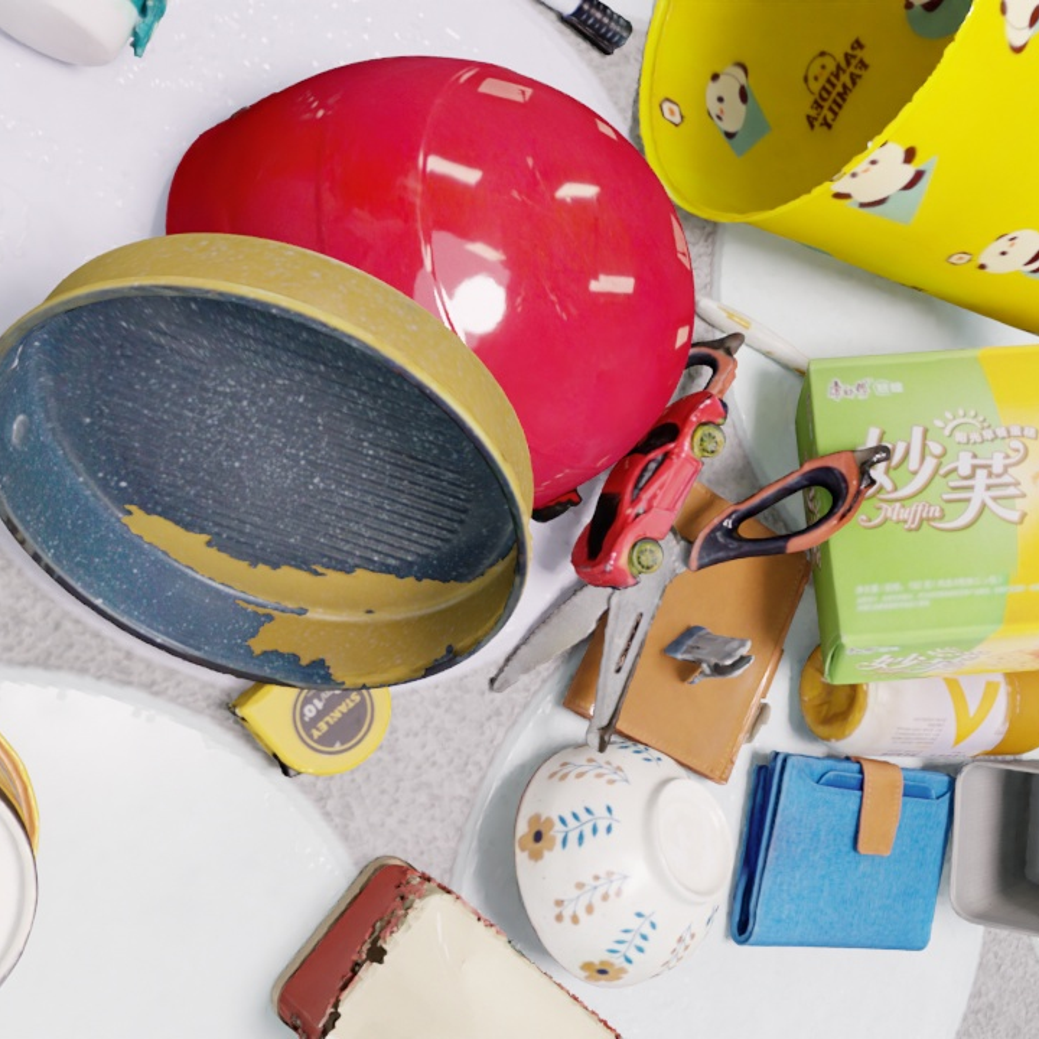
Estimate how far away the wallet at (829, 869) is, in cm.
72.4
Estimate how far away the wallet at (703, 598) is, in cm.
67.4
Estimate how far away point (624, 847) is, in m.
0.58
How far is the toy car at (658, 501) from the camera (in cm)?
61.1
